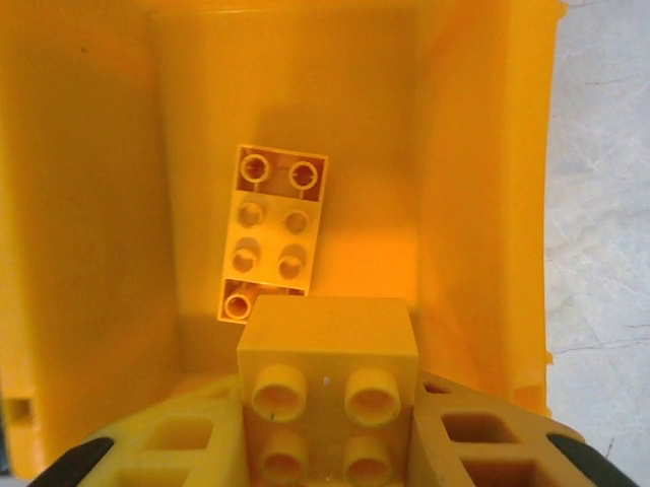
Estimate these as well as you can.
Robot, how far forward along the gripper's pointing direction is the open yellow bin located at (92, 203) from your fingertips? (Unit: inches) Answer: 1.3 inches
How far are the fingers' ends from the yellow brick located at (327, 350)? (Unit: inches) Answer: 1.2 inches
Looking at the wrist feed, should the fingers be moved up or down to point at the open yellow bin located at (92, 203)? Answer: up
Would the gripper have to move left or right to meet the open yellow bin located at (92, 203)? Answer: left
